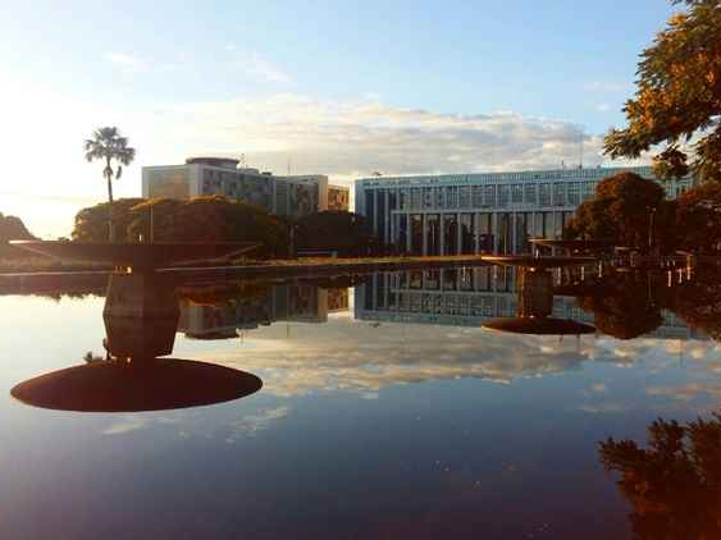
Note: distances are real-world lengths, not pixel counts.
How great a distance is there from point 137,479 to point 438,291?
25291 millimetres

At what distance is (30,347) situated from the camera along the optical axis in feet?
40.1

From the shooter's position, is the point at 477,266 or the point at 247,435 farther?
the point at 477,266

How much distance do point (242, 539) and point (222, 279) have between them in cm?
2917

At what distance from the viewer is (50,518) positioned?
15.2 feet

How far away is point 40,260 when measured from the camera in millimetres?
33320

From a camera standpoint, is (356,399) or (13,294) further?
(13,294)

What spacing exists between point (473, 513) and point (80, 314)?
14885mm

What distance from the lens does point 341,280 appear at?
119ft

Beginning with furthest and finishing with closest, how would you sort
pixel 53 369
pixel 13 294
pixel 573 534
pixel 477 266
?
pixel 477 266 > pixel 13 294 > pixel 53 369 > pixel 573 534

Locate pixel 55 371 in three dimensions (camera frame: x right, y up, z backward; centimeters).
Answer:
(-392, -131, -980)

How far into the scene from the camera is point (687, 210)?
68586mm

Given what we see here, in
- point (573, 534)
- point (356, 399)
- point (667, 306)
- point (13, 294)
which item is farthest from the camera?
point (13, 294)

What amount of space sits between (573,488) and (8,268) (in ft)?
97.4

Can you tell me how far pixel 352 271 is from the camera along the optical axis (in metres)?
49.0

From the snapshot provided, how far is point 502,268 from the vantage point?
63.0 m

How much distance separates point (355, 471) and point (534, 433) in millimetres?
1978

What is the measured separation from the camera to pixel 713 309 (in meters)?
19.9

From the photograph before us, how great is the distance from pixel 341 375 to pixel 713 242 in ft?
239

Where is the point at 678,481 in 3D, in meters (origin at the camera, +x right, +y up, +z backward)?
(2.23, -1.49, -5.43)

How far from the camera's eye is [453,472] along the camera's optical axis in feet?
18.4

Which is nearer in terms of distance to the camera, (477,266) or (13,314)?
(13,314)

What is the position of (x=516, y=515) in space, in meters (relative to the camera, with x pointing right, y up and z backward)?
(0.97, -1.52, -4.77)
